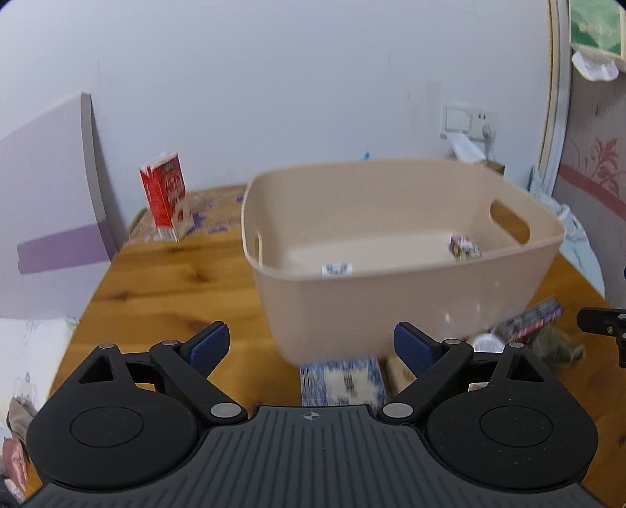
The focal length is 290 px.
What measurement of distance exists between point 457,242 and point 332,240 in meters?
0.167

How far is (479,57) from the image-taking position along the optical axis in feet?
1.592

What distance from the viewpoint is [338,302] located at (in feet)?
0.586

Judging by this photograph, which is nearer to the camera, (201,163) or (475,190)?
(475,190)

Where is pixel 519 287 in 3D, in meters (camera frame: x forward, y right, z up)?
(0.209, 0.182, -0.027)

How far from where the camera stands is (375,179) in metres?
0.346

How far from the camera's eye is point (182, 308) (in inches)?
12.21

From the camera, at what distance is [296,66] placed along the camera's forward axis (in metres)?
0.485

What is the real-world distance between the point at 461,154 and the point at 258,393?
54.2 centimetres

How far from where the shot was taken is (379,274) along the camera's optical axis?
0.164 meters

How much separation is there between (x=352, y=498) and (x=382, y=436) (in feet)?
0.058

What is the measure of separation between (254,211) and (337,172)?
0.385 ft

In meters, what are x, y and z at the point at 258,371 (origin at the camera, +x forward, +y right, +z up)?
(0.244, -0.049, -0.103)

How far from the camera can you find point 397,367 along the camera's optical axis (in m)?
0.217

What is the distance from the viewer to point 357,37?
0.459 metres

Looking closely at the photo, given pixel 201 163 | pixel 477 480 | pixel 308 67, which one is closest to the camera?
pixel 477 480

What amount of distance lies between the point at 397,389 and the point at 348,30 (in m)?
0.607

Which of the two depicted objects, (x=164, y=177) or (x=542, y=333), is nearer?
(x=542, y=333)

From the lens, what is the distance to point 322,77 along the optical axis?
1.656 ft

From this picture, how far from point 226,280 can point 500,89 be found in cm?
76.2

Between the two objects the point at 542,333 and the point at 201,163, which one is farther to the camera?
the point at 201,163

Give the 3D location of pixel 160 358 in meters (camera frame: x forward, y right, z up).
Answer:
(0.081, -0.050, -0.033)

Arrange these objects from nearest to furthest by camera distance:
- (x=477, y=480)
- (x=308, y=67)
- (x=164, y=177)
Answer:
(x=477, y=480)
(x=164, y=177)
(x=308, y=67)
